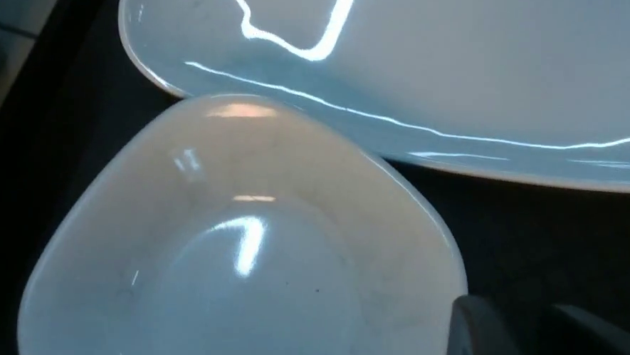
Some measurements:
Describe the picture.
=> Two glossy white dishes, one with rounded corners in front and a larger one behind it, sit on a dark surface, with a dark object at the lower right edge.
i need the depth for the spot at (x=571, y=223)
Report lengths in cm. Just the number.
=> 21.6
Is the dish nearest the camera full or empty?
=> Empty
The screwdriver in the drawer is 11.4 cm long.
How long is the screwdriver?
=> 11.4 cm
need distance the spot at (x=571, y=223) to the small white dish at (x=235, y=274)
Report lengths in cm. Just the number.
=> 11.3
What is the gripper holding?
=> Nothing that can be seen
